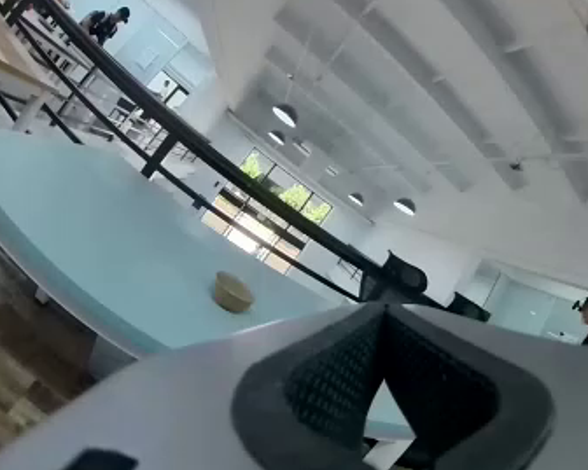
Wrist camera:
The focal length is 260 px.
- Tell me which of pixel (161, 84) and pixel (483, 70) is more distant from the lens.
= pixel (161, 84)
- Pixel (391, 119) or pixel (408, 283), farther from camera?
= pixel (391, 119)
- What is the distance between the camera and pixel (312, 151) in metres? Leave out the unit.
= 6.91
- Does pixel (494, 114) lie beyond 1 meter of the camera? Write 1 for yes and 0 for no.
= 1
